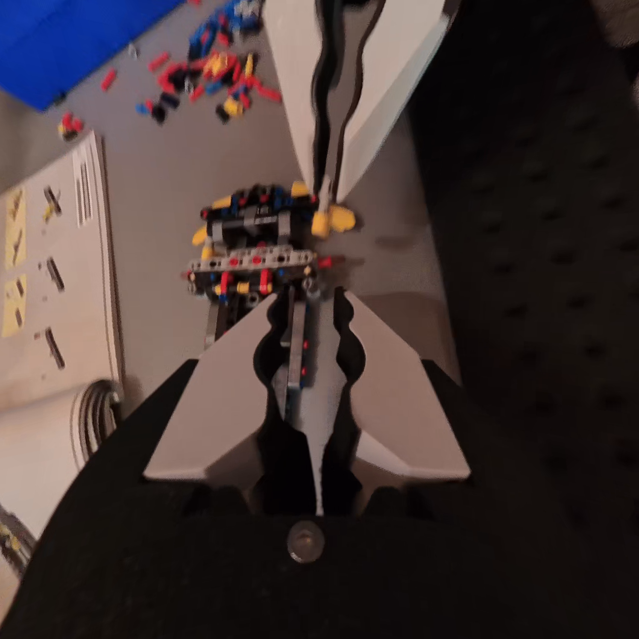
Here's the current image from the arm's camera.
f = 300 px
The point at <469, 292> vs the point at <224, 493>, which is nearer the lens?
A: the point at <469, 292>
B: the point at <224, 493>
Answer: B: the point at <224, 493>
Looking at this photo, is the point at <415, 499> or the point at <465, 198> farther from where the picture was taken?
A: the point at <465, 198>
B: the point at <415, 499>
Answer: A: the point at <465, 198>
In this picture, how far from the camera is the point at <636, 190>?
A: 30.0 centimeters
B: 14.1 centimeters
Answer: B: 14.1 centimeters
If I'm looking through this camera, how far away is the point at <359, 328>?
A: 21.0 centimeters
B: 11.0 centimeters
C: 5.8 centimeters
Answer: B: 11.0 centimeters
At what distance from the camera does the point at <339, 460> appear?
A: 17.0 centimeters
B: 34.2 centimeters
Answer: A: 17.0 centimeters
